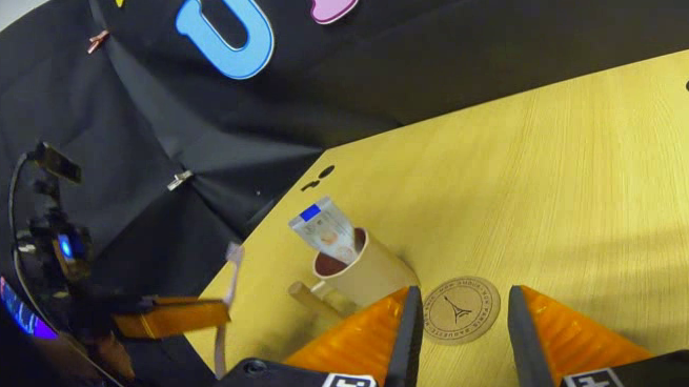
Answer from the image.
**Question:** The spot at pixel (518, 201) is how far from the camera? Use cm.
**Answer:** Approximately 36.1 centimeters

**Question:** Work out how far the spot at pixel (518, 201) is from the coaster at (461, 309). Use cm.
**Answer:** Approximately 16.4 centimeters

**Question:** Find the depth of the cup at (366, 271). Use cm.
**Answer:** Approximately 33.6 centimeters

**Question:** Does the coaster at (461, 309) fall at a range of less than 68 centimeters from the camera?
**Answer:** Yep

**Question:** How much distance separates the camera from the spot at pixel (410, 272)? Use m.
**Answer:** Approximately 0.382 meters

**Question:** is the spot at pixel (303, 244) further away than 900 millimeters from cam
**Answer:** Nope

